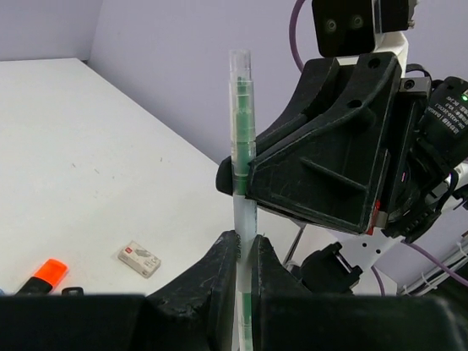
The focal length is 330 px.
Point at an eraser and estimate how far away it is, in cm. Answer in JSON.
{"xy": [140, 258], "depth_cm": 48.0}
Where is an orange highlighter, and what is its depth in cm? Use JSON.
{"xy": [40, 275], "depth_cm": 39.2}
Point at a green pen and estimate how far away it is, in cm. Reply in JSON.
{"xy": [240, 144], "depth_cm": 13.1}
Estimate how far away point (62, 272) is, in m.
0.412
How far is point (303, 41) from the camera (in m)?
0.673
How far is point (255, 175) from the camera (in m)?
0.129
